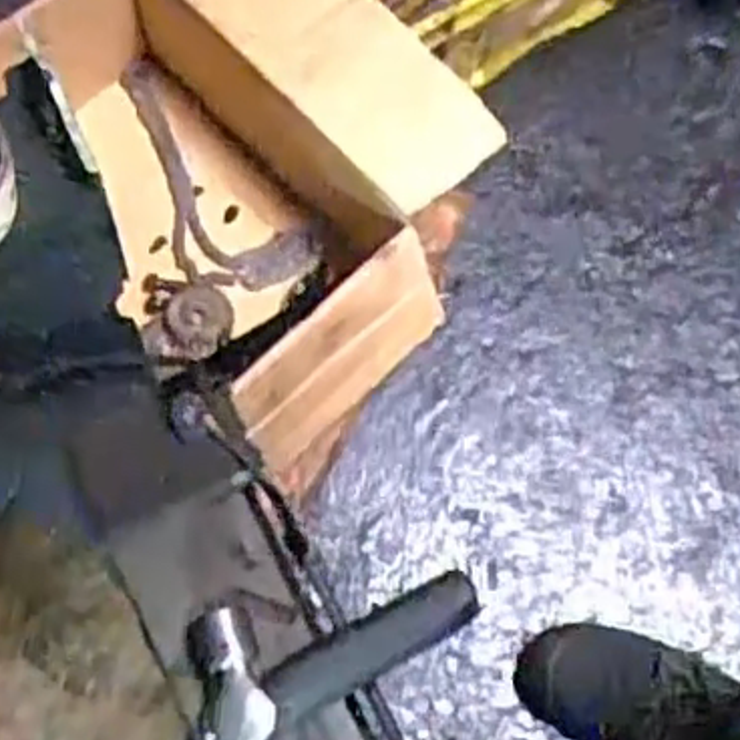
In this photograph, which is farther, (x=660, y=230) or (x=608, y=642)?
(x=660, y=230)

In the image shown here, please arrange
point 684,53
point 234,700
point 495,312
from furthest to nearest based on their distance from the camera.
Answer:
1. point 684,53
2. point 495,312
3. point 234,700

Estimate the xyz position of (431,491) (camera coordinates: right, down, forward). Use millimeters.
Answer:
(58, 117, 1231)

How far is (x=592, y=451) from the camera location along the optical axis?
4.122 feet

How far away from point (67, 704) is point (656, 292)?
71.9cm

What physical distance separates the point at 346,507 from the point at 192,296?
0.838 ft

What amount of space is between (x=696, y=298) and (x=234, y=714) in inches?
31.50

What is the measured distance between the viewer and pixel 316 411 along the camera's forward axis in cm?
119.6

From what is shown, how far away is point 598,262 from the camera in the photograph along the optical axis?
133.0 centimetres

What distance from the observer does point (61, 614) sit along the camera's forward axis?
1.17 metres

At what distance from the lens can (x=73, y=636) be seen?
1.18 metres

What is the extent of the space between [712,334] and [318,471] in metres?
0.43

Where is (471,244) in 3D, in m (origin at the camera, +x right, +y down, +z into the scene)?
(0.103, -0.129, 1.299)

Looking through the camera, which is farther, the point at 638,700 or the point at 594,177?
the point at 594,177

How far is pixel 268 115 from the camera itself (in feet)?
3.76

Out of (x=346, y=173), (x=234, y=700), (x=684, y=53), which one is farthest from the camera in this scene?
(x=684, y=53)

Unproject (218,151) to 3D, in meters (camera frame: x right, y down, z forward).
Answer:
(-0.153, -0.220, 1.259)

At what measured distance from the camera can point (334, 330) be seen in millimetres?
1079

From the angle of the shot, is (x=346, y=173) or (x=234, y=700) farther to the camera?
(x=346, y=173)

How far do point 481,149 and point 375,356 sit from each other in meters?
0.25

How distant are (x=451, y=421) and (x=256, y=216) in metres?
0.28

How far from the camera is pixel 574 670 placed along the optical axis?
3.928 feet

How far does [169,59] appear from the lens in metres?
1.19
